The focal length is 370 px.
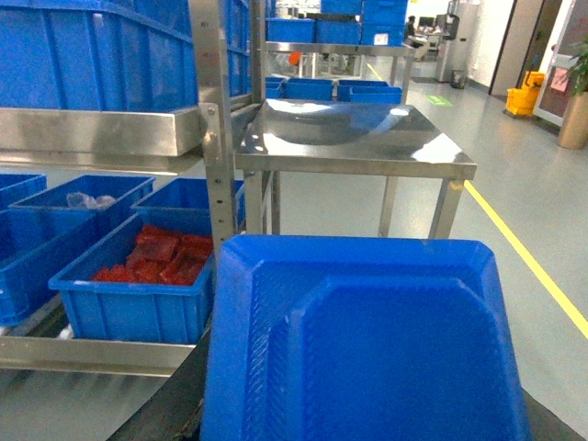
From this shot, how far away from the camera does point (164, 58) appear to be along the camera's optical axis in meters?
0.760

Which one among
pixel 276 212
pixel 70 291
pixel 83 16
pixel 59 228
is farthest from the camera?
pixel 276 212

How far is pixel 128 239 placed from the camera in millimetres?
1189

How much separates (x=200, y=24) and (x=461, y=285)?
27.99 inches

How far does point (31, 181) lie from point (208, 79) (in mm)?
1357

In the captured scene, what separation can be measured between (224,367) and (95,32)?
658 mm

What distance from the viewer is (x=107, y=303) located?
87.7 centimetres

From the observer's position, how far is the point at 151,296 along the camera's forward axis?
34.04 inches

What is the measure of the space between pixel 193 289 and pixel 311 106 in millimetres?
777

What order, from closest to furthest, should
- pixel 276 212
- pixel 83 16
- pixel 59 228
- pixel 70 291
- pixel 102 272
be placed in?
pixel 83 16
pixel 70 291
pixel 102 272
pixel 59 228
pixel 276 212

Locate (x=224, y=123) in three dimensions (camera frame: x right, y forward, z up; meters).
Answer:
(-0.154, 0.737, 0.211)

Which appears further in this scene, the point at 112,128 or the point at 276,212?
the point at 276,212

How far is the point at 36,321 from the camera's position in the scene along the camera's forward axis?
3.136 ft

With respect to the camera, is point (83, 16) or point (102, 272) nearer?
point (83, 16)

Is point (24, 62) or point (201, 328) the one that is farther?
point (201, 328)

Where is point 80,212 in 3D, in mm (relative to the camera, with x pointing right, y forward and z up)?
(-758, 1267, 58)

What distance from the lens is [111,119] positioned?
59.7 cm

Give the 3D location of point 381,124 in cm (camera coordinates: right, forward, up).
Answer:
(23.9, 112.1, 31.8)

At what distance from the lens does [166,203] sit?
1.553 m

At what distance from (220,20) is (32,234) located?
109.0 centimetres

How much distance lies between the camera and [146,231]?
1.250m

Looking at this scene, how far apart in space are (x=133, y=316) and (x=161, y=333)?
0.078 meters

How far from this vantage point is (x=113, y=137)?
60.9 centimetres
